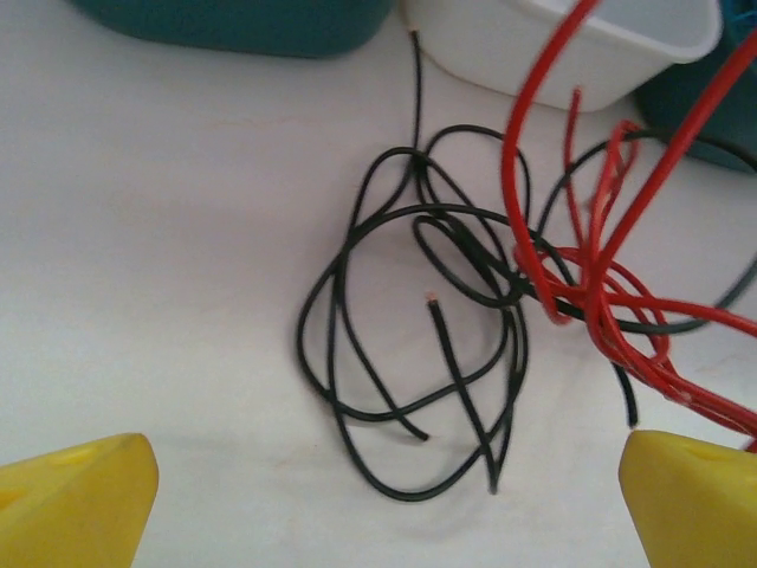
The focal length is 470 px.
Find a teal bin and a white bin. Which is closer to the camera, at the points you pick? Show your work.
Teal bin: at (301, 28), depth ≈ 18.6 cm
White bin: at (487, 42), depth ≈ 21.3 cm
Comparison: 18.6 < 21.3
Closer: teal bin
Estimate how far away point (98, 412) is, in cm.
14.6
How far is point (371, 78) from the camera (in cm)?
22.6
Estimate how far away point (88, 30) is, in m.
0.181
